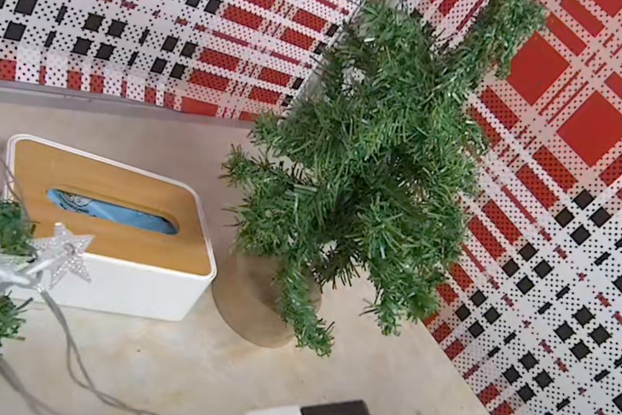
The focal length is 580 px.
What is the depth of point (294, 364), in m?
0.615
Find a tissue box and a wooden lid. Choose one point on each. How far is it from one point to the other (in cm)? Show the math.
Tissue box: at (148, 269), depth ~ 48.6 cm
Wooden lid: at (46, 169), depth ~ 48.5 cm
Gap in the image plane ~ 11.7 cm
Depth gap = 48.6 - 48.5 = 0.1 cm
Total distance = sqrt(gap in the image plane**2 + depth gap**2) = sqrt(11.7**2 + 0.1**2) = 11.7 cm
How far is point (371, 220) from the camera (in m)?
0.464
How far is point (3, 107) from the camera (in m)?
0.590
